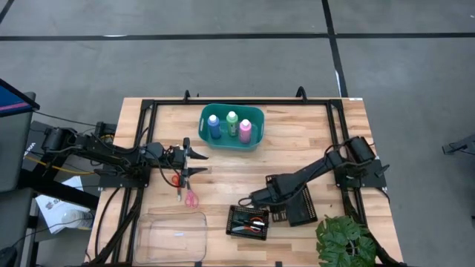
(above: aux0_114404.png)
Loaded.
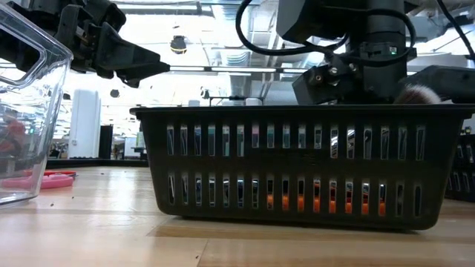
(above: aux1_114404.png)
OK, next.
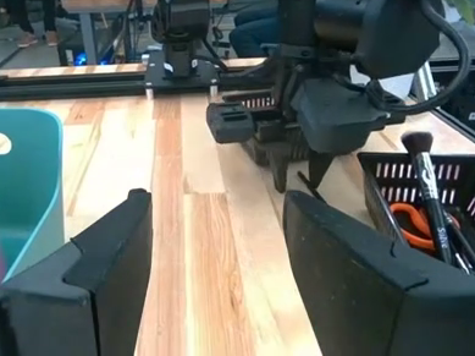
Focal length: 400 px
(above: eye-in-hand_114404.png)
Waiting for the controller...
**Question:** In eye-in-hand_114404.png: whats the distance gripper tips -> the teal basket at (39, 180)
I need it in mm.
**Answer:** 272 mm

